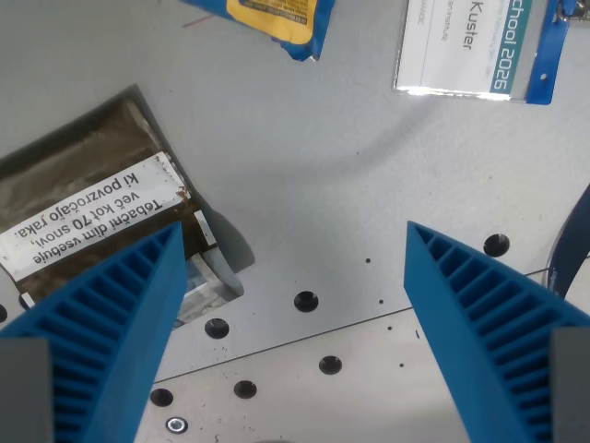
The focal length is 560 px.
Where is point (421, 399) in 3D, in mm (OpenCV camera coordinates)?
(99, 138, 450)

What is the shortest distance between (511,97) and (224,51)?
0.180m

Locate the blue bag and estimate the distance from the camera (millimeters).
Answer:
(277, 20), 303 millimeters

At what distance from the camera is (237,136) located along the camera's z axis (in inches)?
14.17

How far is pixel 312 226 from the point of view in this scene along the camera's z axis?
1.270 feet

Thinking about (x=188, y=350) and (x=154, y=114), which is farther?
(x=188, y=350)

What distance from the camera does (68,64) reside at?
0.340 metres

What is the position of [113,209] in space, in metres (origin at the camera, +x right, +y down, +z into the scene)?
(-0.123, -0.012, 0.375)

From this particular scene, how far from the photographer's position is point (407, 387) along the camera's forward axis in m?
0.445

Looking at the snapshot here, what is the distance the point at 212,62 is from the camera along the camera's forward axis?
0.341m

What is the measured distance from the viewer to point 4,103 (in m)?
0.349

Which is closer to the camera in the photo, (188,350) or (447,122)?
(447,122)

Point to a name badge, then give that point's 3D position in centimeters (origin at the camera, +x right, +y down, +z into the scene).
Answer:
[470,46], at (10.4, -10.9, 33.8)

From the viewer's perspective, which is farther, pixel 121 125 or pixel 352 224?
pixel 352 224

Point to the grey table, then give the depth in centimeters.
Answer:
(304, 166), 36.9 centimeters

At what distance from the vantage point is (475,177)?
1.225 ft

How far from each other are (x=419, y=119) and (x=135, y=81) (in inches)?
7.07

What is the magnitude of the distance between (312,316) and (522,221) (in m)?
0.163

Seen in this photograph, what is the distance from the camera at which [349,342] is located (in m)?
0.427

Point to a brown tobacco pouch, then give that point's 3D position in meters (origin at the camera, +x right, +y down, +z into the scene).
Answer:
[88,204], at (-0.140, -0.015, 0.374)

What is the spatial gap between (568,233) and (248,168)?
0.740 feet
